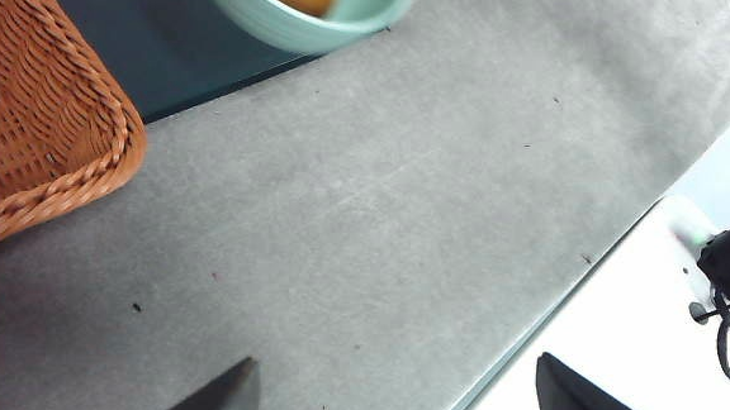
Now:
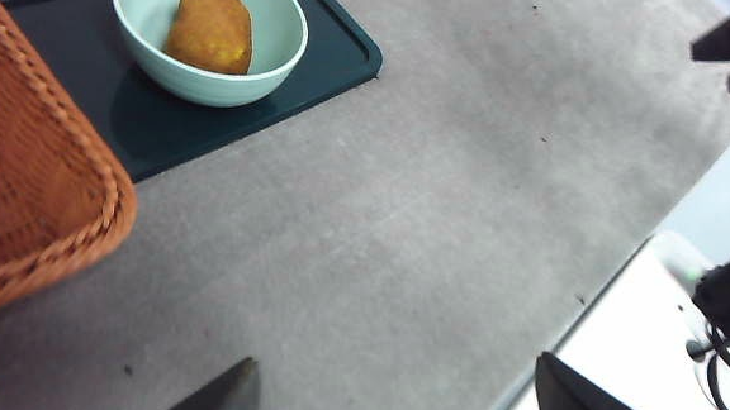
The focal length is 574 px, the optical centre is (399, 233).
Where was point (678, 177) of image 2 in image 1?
[690, 143]
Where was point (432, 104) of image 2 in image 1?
[444, 59]
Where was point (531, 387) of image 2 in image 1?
[534, 344]
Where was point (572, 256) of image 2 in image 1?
[579, 216]
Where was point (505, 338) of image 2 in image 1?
[510, 293]
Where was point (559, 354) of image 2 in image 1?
[563, 311]
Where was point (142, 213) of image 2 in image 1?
[151, 154]
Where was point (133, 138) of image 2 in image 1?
[142, 80]
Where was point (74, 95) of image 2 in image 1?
[82, 34]
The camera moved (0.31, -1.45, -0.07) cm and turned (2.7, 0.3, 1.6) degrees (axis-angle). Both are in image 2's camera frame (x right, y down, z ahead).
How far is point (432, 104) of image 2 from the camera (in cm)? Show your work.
In image 1: (444, 59)
Lens distortion: small
With the camera's turn undone = (444, 59) rotated by (-2.7, -0.3, -1.6) degrees = (436, 87)
Parallax in y = 87 - 104 = -17 px
Pixels from centre = 87 - 233 = -146 px
Depth = (focal length · move down - pixels from centre · move ahead) / parallax = (574 · (-1.45) - (-146) · (-0.07)) / (-17) = (-832.3 - 10.22) / (-17) = -842.52 / (-17) = 49.6 cm
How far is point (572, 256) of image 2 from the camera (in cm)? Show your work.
In image 1: (579, 216)
Lens distortion: small
With the camera's turn undone = (579, 216) rotated by (-2.7, -0.3, -1.6) degrees = (575, 238)
Parallax in y = 238 - 256 = -18 px
Pixels from centre = 238 - 233 = 5 px
Depth = (focal length · move down - pixels from centre · move ahead) / parallax = (574 · (-1.45) - 5 · (-0.07)) / (-18) = (-832.3 - (-0.35)) / (-18) = -831.95 / (-18) = 46.2 cm
